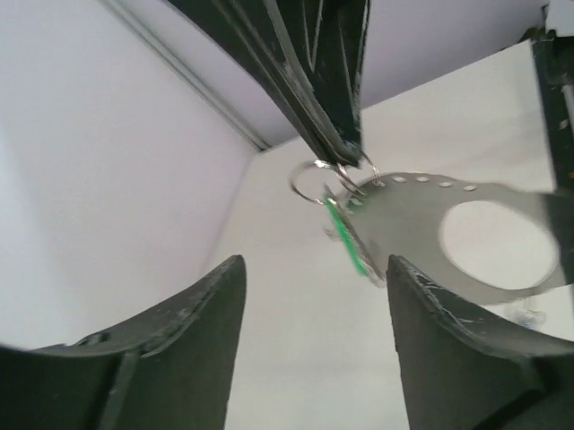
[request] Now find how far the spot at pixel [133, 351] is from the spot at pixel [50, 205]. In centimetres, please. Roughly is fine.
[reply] Somewhere around 74 centimetres.
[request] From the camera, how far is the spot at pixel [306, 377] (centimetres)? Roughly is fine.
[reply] Looks like 54 centimetres.
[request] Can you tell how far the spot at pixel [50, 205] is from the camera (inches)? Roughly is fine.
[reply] 28 inches.
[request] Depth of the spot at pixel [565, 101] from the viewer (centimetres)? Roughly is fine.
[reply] The spot at pixel [565, 101] sits about 51 centimetres away.
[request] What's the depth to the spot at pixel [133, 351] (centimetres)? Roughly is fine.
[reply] About 6 centimetres.
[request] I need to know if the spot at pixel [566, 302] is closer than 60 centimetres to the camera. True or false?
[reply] true
